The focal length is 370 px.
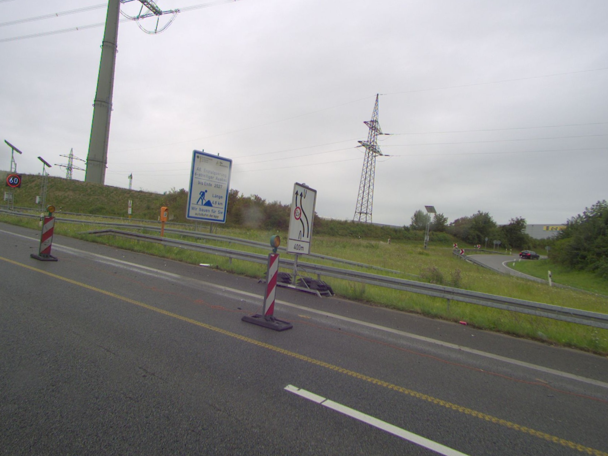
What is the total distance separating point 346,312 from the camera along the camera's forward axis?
855 cm

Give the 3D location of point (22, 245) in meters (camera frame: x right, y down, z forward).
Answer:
(-10.01, 0.58, 12.94)

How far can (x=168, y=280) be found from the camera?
9.45 metres

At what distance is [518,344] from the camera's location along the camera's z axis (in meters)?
7.63

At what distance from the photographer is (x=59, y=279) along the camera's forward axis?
756 centimetres

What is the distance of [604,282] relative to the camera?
32.8 meters

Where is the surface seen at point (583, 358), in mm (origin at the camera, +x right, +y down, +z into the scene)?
(5195, 2348, 7127)

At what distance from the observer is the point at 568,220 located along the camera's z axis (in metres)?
53.9

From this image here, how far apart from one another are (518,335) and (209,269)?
964cm

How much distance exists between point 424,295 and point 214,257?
8333mm

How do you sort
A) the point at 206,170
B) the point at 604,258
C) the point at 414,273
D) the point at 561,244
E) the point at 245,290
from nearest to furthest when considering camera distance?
the point at 245,290 → the point at 414,273 → the point at 206,170 → the point at 604,258 → the point at 561,244

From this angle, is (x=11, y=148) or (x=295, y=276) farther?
(x=11, y=148)

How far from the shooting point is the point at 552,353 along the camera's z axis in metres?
7.21

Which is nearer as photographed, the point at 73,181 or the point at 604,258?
the point at 604,258

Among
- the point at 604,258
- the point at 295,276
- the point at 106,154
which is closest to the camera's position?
the point at 295,276

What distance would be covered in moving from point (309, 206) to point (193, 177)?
13903 millimetres

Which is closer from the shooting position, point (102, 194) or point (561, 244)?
point (561, 244)

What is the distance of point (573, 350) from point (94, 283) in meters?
10.1

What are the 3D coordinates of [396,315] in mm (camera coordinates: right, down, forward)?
(2189, 2015, 8944)

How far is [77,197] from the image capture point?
60.1 metres

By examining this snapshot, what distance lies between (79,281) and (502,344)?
875 cm

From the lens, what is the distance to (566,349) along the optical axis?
25.7 ft

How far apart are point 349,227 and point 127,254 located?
199 ft
